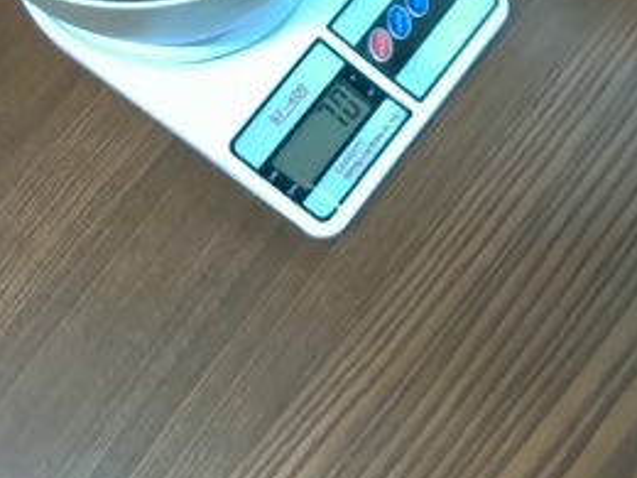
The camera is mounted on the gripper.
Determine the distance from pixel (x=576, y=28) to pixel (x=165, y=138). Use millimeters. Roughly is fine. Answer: 209 mm.
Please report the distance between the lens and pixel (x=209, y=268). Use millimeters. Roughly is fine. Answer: 372 mm.
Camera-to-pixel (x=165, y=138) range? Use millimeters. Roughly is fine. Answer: 386 mm.
